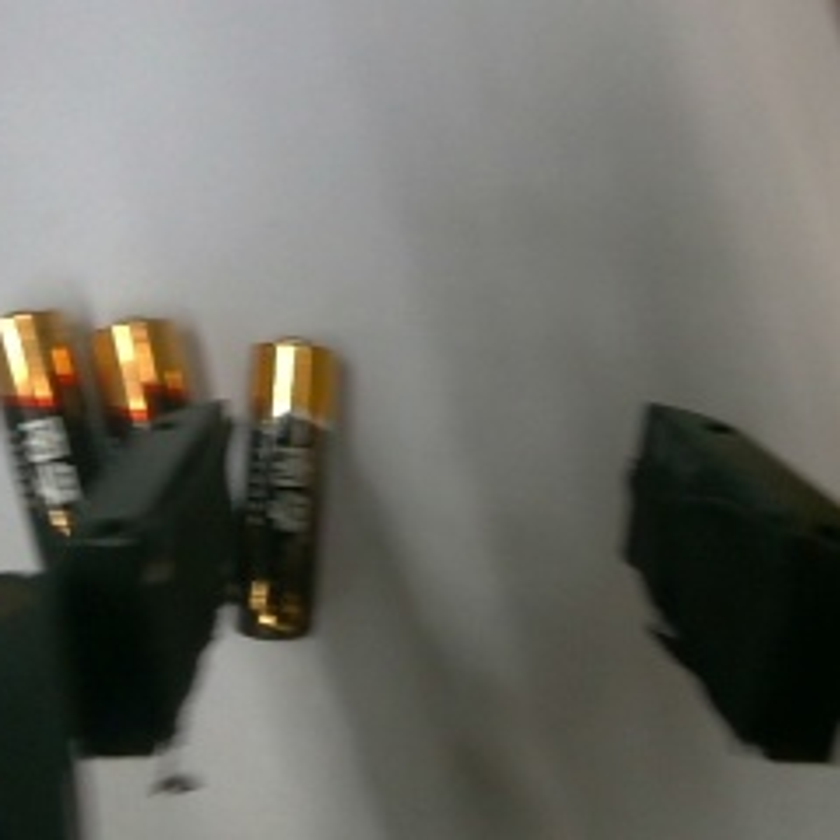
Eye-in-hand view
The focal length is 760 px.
Give your best guess for how wide the black-and-copper cylindrical battery @ (292, 407) is. about 0.5in
In the real world, how long is the black-and-copper cylindrical battery @ (292, 407)? about 2.0in
what is distance of the black-and-copper cylindrical battery @ (292, 407) to the camera about 5.0in
